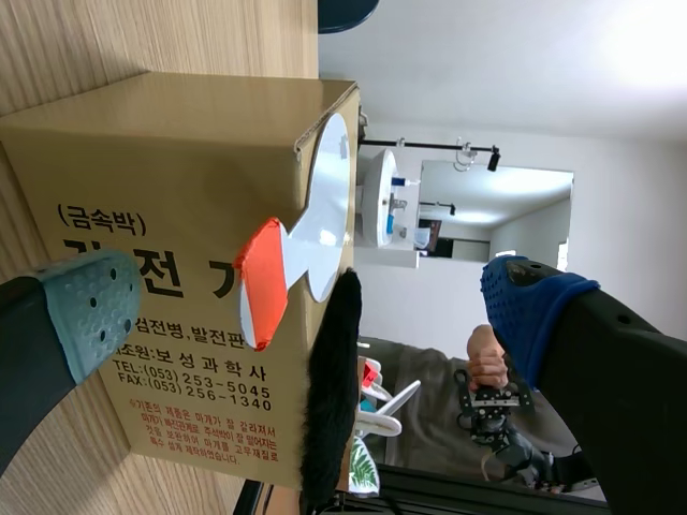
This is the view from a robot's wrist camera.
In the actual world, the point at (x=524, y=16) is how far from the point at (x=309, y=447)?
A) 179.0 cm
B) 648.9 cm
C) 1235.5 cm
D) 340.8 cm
A)

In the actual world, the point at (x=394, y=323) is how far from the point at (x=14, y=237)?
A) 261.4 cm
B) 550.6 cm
A)

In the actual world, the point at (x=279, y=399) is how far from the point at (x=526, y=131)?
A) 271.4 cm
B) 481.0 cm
A)

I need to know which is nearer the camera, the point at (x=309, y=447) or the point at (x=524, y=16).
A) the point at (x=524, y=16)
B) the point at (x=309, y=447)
B)

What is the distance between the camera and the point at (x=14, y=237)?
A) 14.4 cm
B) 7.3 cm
A)

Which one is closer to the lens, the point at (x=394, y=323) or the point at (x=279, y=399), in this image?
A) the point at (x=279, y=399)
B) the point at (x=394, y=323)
A)

